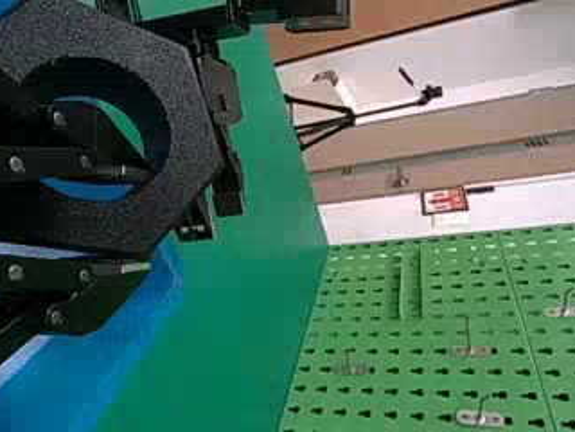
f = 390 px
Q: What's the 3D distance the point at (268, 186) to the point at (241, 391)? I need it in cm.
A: Roughly 45.0 centimeters.
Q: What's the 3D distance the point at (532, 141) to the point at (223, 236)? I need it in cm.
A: Roughly 156.2 centimeters.
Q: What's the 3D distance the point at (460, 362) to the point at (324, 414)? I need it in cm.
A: Roughly 29.8 centimeters.
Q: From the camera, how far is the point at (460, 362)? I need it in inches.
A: Roughly 30.3 inches.
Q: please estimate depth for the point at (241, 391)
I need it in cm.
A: Roughly 67.7 centimeters.
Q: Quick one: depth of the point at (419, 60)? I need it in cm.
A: Roughly 240.2 centimeters.
